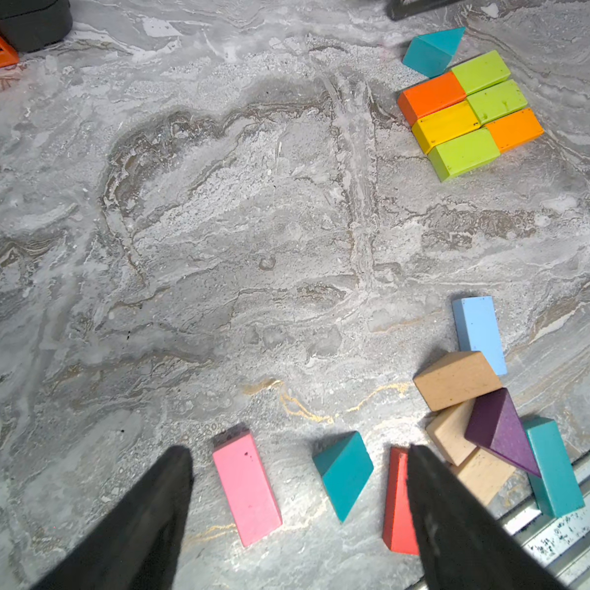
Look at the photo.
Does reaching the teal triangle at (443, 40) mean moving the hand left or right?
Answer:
Easy: right.
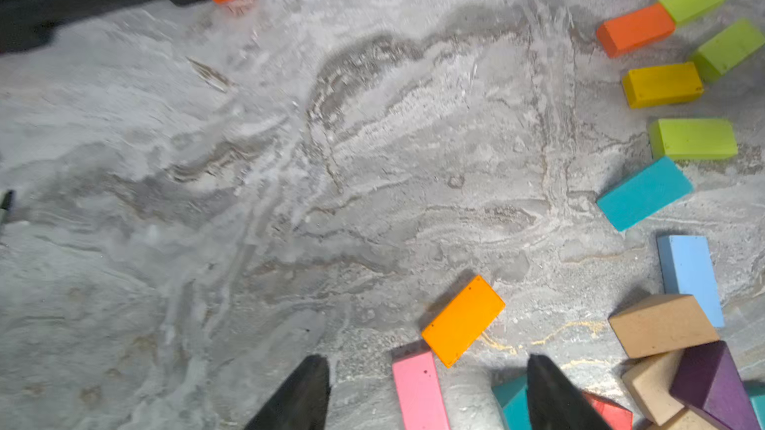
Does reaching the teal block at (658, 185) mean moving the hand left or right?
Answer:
Easy: right.
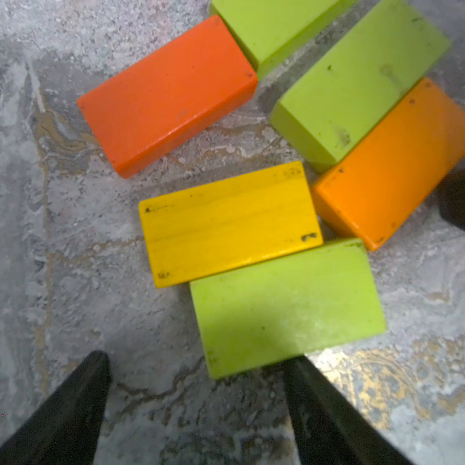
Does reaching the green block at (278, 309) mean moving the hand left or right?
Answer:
Easy: right.
